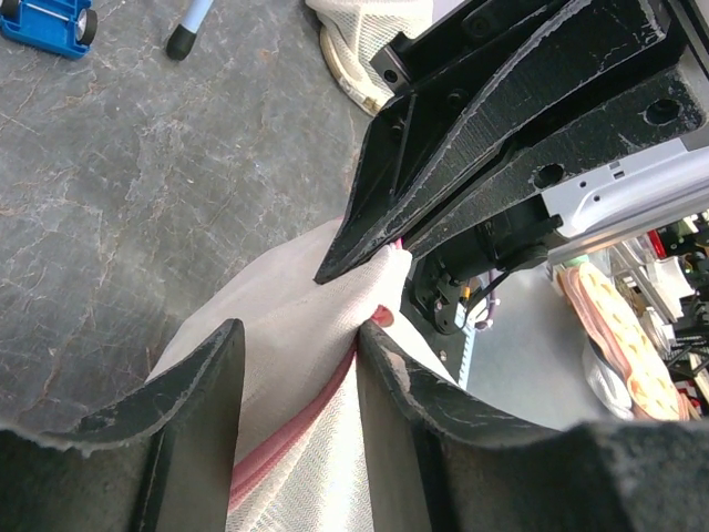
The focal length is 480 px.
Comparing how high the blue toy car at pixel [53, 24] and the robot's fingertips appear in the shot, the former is higher.
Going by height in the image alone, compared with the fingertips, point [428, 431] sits lower.
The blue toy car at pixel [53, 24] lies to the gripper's left.
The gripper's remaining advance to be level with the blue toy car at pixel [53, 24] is 0.258 meters.
